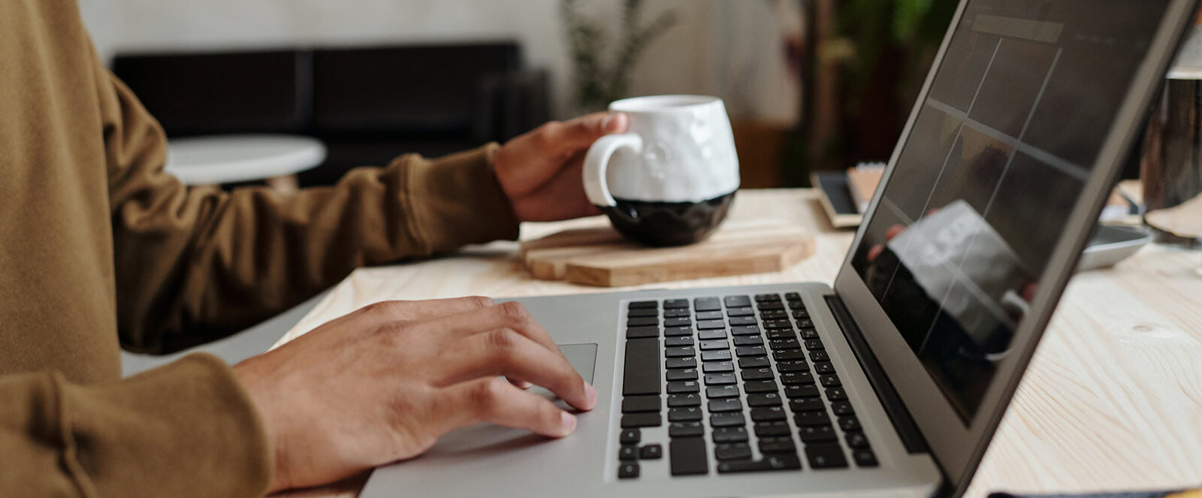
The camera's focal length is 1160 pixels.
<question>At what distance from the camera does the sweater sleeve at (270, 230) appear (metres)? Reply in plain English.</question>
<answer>The sweater sleeve at (270, 230) sits about 0.856 metres away.</answer>
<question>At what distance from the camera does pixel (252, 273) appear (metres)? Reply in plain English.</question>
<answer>Pixel (252, 273) sits about 0.855 metres away.</answer>
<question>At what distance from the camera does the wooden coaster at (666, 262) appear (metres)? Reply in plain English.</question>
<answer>The wooden coaster at (666, 262) sits about 0.768 metres away.</answer>
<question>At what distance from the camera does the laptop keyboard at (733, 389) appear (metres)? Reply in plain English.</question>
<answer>The laptop keyboard at (733, 389) sits about 0.540 metres away.</answer>
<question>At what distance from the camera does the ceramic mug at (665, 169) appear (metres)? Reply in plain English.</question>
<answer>The ceramic mug at (665, 169) sits about 0.775 metres away.</answer>
